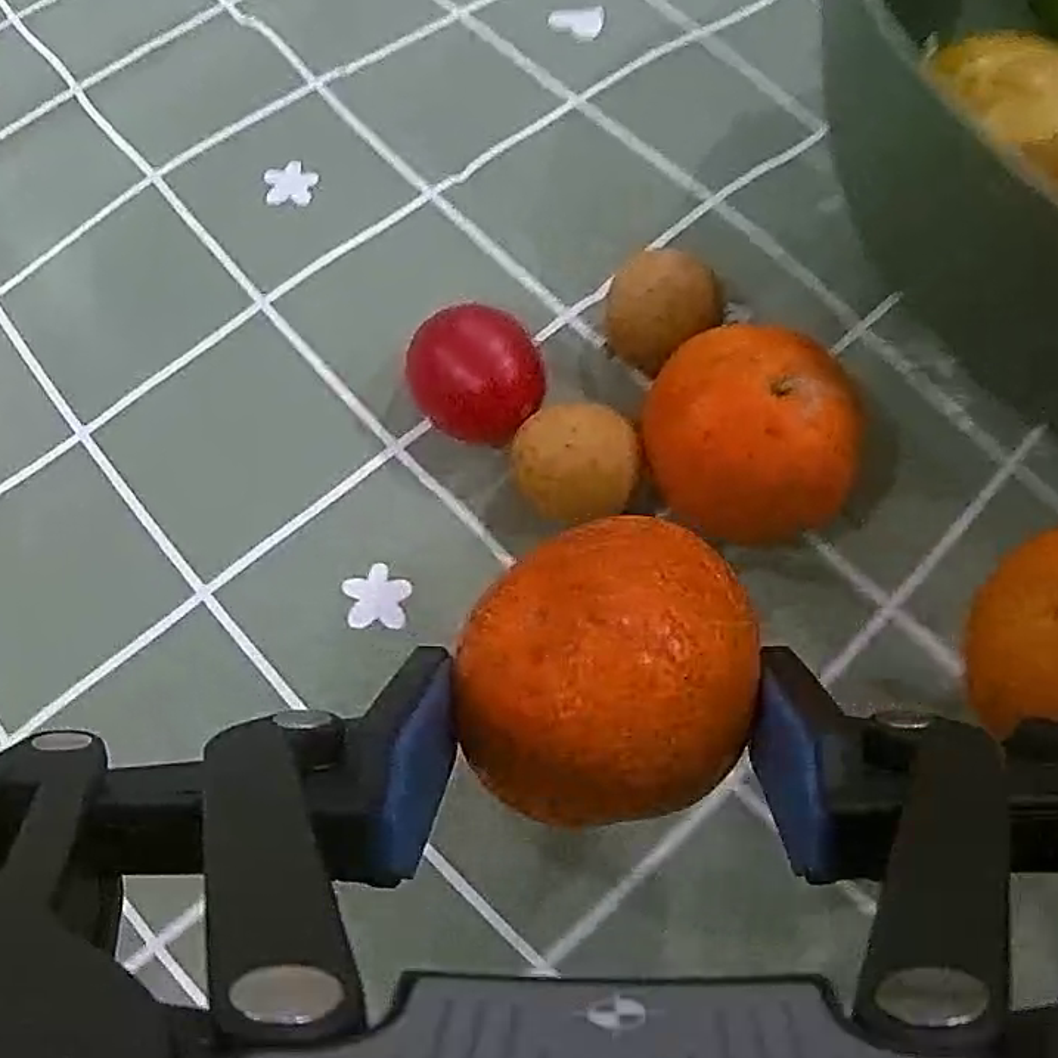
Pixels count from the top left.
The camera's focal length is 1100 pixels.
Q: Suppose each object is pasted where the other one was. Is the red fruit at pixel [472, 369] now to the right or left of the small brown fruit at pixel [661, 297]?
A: Right
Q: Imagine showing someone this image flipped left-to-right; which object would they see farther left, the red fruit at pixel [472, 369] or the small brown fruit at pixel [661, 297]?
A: The small brown fruit
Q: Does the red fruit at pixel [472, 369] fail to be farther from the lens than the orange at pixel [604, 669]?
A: No
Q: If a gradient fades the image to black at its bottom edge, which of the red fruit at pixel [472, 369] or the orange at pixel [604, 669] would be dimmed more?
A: The orange
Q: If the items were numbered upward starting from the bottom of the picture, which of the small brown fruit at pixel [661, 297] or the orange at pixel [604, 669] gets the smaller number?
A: The orange
